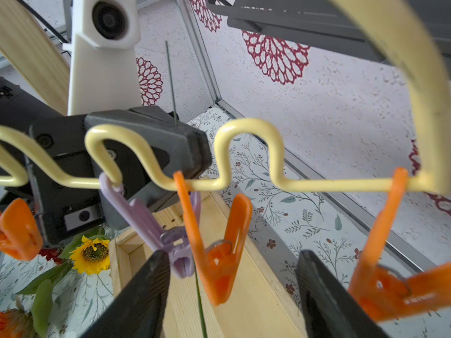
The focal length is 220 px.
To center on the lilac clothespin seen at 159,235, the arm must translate left.
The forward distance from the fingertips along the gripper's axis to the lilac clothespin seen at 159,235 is 2.0 cm.
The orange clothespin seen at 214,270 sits 1.1 cm from the gripper's fingertips.
